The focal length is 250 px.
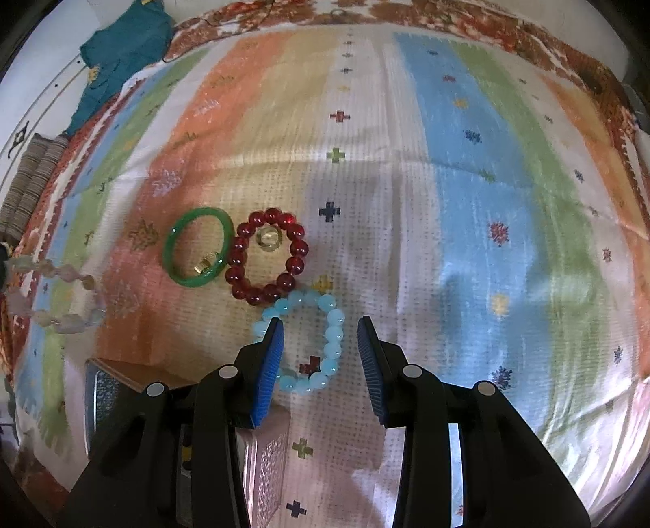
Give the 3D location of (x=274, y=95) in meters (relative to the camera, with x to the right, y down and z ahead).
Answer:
(-0.062, -0.210, 0.251)

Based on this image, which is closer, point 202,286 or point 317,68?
point 202,286

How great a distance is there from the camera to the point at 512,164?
188mm

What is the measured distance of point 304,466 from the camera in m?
0.130

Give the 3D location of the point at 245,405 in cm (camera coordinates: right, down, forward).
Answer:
(-2.4, 4.3, 6.6)

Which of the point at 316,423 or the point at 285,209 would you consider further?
the point at 285,209

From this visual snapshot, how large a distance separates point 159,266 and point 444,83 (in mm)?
399

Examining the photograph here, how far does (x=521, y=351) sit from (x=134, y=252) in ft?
1.176

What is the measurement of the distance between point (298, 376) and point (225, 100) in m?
0.336

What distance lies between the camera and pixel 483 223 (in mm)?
172

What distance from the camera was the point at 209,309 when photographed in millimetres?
179

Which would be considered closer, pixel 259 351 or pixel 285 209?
pixel 259 351

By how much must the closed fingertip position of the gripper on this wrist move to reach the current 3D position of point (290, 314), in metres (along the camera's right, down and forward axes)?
(-0.025, -0.003, 0.040)

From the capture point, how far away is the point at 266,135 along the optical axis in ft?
0.738

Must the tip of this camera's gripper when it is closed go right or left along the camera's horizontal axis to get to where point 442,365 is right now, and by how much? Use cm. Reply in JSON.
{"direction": "right", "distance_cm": 7.6}

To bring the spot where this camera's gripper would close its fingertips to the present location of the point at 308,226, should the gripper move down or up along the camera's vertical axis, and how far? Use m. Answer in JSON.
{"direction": "up", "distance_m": 0.067}

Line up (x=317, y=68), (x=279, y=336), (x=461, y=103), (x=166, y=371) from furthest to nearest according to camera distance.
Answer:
(x=317, y=68), (x=461, y=103), (x=166, y=371), (x=279, y=336)

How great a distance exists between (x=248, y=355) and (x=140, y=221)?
0.227 m

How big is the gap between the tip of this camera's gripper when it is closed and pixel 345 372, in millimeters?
40

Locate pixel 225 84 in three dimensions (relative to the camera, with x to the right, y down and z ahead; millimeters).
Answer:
(-149, -271, 279)

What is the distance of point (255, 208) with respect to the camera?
0.660 ft

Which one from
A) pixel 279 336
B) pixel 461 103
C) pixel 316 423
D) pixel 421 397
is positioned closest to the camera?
pixel 421 397

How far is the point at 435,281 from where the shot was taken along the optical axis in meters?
0.163

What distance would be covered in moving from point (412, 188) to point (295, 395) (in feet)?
0.583

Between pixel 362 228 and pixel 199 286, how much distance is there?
0.137 metres

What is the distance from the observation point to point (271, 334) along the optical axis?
0.337ft

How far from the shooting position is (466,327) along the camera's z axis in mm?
150
